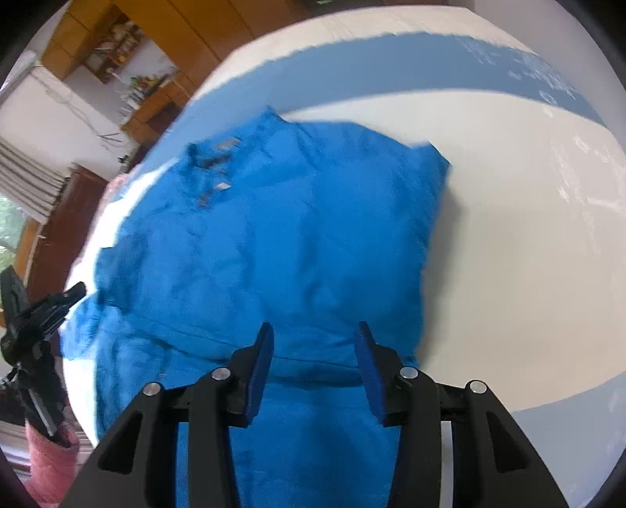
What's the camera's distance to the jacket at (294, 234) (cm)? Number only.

18.0

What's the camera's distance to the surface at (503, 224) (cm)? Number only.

13.2

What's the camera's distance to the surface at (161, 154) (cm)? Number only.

41.0

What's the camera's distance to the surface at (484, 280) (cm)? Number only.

13.2

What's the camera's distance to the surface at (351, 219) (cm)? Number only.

16.0

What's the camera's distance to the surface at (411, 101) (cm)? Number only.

20.3

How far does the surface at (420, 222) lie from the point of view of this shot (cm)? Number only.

13.4

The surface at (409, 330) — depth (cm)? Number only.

13.1

